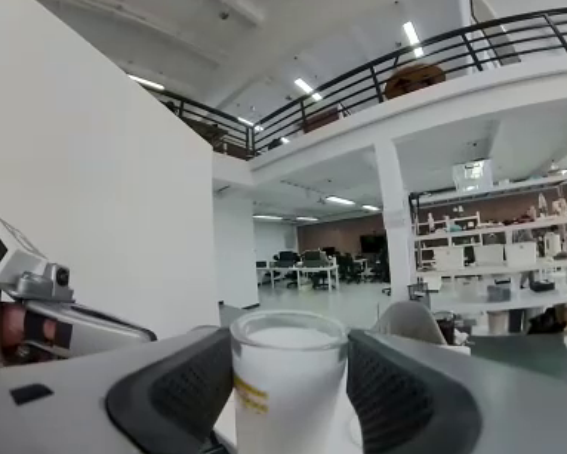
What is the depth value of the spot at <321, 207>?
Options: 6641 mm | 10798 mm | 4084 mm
6641 mm
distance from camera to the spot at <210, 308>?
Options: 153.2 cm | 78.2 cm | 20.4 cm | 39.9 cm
153.2 cm
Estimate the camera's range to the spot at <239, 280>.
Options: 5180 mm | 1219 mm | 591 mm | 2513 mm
5180 mm
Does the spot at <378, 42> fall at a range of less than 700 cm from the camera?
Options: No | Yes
Yes
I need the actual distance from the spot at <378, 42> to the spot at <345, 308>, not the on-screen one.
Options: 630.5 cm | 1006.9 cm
630.5 cm
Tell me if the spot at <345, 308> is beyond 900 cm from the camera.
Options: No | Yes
No
